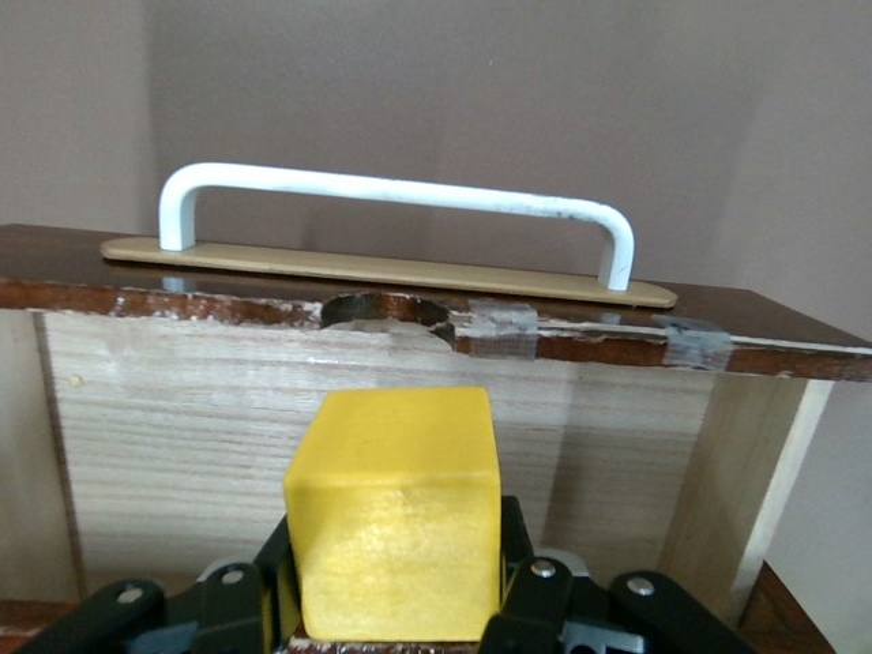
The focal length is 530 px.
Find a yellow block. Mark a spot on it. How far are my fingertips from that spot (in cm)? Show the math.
Where the fingertips would meet: at (404, 521), depth ≈ 16.4 cm
Yellow block: at (391, 480), depth ≈ 11.5 cm
Forward = object depth − fingertip depth = 11.5 − 16.4 = -4.9 cm
Right of the fingertips ≈ 0.0 cm
Down from the fingertips ≈ -2.7 cm
Straight-line distance = √(forward² + right² + down²) = √((-4.9)² + 0.0² + (-2.7)²) = 5.6 cm
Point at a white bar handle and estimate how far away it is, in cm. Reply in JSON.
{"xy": [180, 191], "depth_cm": 17.4}
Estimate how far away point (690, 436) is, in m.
0.249
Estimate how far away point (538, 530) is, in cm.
26.5
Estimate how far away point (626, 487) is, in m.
0.258
